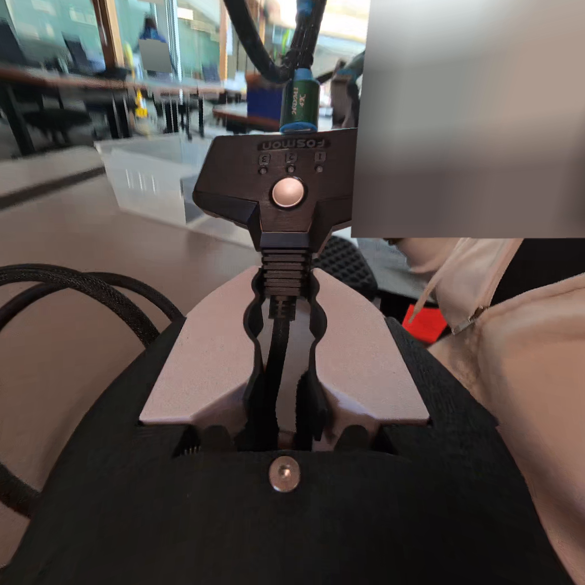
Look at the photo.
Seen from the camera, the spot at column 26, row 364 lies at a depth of 0.211 meters.
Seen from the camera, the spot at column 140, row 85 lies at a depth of 2.394 meters.
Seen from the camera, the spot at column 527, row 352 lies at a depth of 0.180 meters.
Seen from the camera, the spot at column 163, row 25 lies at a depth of 4.552 meters.
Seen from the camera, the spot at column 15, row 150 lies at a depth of 2.648 meters.
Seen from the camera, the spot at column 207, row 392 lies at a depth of 0.068 meters.
